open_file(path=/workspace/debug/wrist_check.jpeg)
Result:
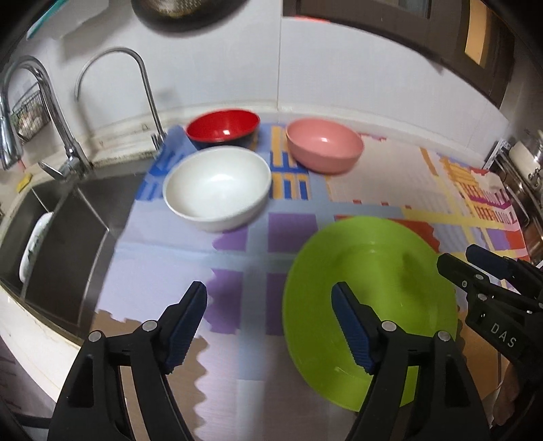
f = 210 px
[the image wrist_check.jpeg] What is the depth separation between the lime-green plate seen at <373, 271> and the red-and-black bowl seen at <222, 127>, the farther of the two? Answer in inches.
4.8 inches
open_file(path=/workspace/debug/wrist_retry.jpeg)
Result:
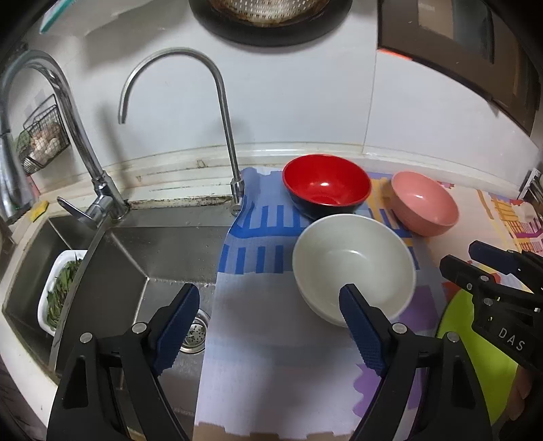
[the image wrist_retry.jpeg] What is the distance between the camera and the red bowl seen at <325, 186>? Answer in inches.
11.9 inches
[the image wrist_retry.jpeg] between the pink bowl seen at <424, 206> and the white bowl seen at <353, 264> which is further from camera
the pink bowl
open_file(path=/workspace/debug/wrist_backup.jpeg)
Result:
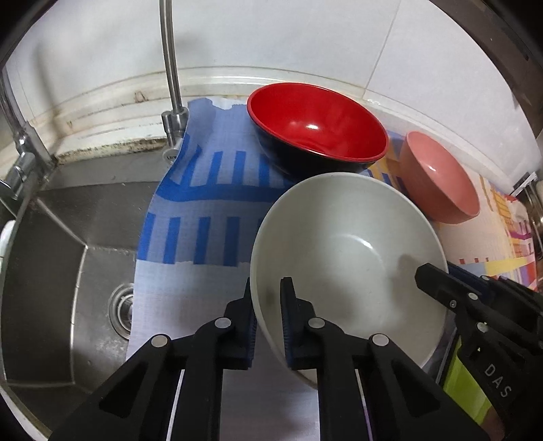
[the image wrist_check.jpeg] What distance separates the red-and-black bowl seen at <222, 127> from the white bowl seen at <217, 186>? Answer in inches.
5.5 inches
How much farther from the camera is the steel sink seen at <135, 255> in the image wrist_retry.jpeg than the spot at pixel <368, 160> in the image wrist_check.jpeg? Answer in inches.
2.1 inches
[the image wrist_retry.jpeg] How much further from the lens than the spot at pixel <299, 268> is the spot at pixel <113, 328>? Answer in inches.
4.8 inches
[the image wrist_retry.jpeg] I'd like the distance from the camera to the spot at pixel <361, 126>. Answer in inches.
11.8 inches
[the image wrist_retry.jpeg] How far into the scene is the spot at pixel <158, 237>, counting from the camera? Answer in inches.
13.4 inches
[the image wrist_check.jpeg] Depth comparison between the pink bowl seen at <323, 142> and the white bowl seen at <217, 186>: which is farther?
the pink bowl
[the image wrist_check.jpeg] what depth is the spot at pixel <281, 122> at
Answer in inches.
15.0 inches
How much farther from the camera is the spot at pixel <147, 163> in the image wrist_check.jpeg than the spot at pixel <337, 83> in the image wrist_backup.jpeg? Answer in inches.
6.0 inches
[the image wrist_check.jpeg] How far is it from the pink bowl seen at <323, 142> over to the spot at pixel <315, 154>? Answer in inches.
3.9 inches
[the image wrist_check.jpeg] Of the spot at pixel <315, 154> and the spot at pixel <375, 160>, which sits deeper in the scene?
the spot at pixel <375, 160>
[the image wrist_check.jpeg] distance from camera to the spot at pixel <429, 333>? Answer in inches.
6.2 inches
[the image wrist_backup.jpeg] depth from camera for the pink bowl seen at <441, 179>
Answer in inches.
8.0 inches
